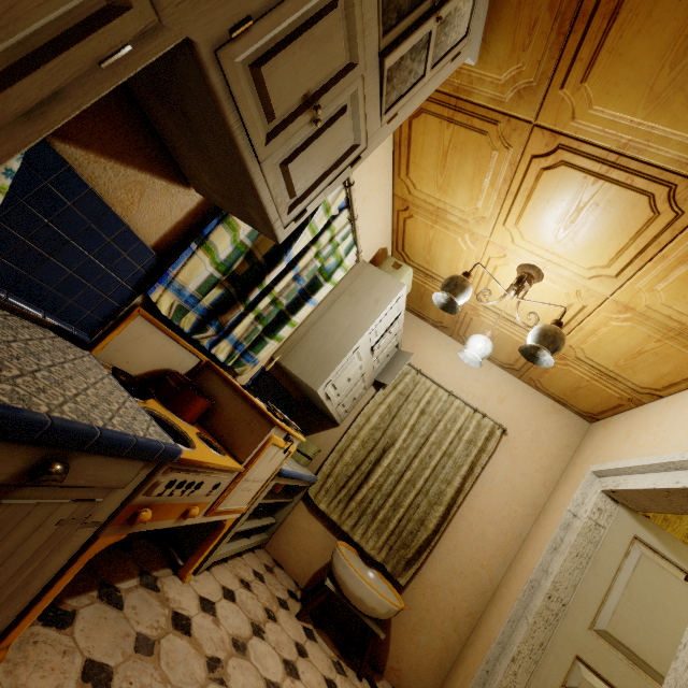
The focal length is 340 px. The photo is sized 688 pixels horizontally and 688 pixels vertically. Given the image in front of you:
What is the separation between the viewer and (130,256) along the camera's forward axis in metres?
1.32

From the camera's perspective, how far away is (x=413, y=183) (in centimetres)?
251

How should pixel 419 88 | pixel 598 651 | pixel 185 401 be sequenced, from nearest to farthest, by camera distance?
pixel 419 88 → pixel 185 401 → pixel 598 651

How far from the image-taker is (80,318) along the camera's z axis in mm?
1296

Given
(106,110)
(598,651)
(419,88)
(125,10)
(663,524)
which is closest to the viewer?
(125,10)

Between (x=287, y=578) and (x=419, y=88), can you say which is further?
(x=287, y=578)

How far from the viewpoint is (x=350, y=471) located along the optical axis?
342 cm

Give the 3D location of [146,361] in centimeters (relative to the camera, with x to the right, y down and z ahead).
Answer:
(-94, 8, 164)

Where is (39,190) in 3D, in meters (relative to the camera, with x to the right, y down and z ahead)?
(-0.88, -0.44, 1.00)

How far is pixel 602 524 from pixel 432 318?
7.55ft

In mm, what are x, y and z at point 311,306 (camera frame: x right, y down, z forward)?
(-233, -263, 2441)

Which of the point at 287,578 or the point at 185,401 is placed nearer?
the point at 185,401

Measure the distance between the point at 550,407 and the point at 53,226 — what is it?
13.2ft

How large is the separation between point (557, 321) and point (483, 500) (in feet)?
6.63

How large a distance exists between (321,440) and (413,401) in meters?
1.05

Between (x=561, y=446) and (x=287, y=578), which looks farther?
(x=561, y=446)

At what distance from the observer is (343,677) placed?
238 cm

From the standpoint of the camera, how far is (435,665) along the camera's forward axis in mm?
2830

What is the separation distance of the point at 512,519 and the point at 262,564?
2284mm

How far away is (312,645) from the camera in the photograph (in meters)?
2.45

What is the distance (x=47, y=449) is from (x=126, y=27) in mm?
827

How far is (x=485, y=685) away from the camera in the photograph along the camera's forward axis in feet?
7.33

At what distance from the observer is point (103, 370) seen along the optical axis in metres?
1.26
